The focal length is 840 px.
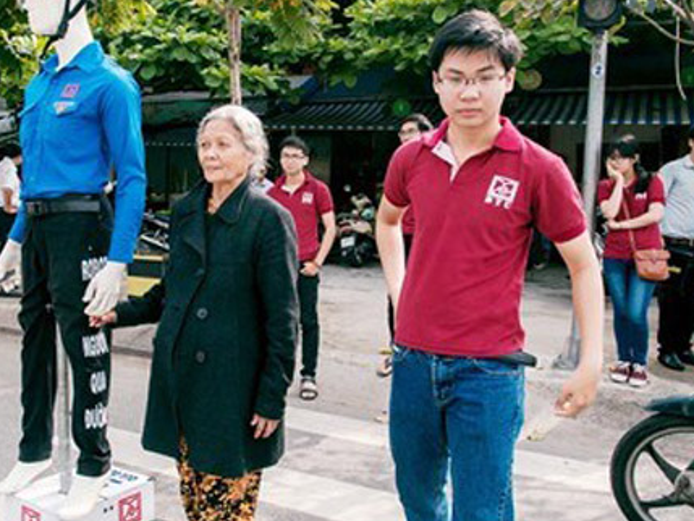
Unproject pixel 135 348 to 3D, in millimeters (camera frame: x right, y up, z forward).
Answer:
(-1956, -815, 7574)

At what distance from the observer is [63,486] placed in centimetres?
320

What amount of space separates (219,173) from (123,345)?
5412 mm

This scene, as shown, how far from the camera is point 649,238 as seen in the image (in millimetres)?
6357

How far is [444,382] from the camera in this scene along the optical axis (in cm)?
250

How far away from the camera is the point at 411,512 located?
2.85m

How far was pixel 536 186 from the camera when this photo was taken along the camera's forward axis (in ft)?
8.04

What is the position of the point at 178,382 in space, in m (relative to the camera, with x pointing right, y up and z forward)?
(-0.56, -0.41, 2.75)

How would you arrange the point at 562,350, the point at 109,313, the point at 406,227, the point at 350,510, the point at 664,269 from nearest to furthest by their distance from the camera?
1. the point at 109,313
2. the point at 350,510
3. the point at 406,227
4. the point at 664,269
5. the point at 562,350

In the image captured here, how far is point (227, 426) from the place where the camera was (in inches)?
106

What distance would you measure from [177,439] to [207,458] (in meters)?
0.17

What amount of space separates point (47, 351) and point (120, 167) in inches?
33.4

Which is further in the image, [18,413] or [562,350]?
[562,350]

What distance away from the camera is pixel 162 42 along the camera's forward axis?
1481 centimetres

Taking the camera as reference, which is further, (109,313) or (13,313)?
(13,313)

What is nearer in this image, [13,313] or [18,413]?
[18,413]

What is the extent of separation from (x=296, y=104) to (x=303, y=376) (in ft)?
35.1

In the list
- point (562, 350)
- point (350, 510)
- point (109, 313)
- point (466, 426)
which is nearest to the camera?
point (466, 426)

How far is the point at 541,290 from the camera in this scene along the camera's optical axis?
462 inches

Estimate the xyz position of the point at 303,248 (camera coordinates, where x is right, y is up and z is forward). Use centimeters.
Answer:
(-32, 8, 594)

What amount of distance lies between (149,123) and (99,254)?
14.9 m

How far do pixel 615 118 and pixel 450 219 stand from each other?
10.8 m

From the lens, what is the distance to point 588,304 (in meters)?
2.49
